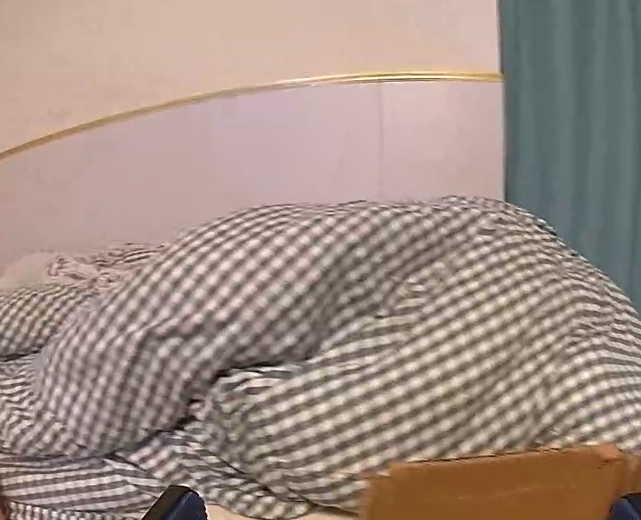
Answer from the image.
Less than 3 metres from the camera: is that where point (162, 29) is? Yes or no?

Yes

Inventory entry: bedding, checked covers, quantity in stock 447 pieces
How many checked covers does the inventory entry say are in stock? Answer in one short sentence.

The entry lists 447 pieces in stock.

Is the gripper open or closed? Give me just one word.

Open

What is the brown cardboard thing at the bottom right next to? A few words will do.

Next to the checked bedding

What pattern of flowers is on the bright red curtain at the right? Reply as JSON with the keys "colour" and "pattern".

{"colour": "teal green, not bright red", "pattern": "no flowers, it is plain"}

